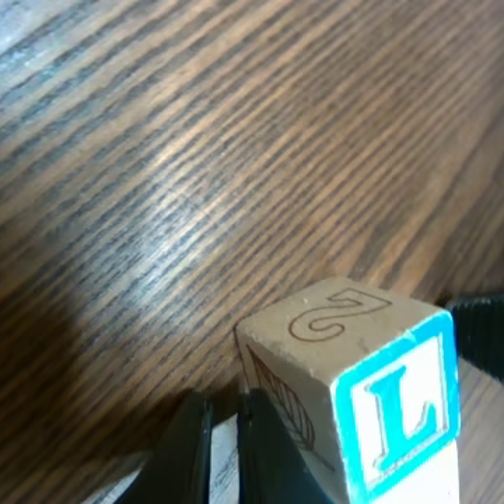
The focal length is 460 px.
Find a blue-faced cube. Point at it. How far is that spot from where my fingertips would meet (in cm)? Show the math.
Where the fingertips would meet: pixel (209, 413), depth: about 9.5 cm
Blue-faced cube: pixel (347, 347), depth: about 8.0 cm
Forward = object depth - fingertip depth = 8.0 - 9.5 = -1.5 cm
Right of the fingertips: about 2.4 cm
Down from the fingertips: about -1.7 cm
Total distance = sqrt(forward^2 + right^2 + down^2) = sqrt((-1.5)^2 + 2.4^2 + (-1.7)^2) = 3.3 cm
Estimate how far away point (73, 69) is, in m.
0.074
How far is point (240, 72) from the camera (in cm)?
8.8
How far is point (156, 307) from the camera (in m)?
0.088
